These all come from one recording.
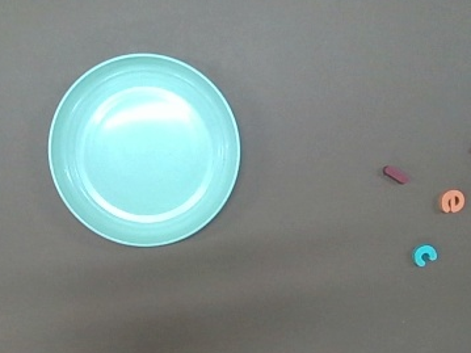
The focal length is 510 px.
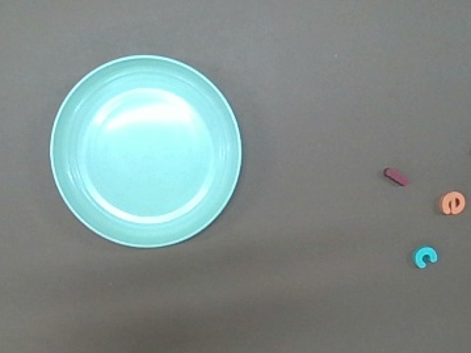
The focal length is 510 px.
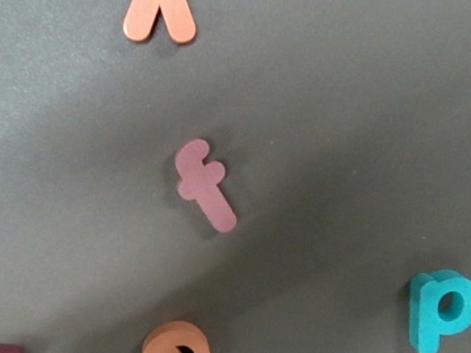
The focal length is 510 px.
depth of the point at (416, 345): 19.7 cm
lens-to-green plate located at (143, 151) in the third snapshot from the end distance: 54.0 cm
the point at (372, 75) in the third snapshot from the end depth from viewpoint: 56.9 cm
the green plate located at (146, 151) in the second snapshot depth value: 54.2 cm
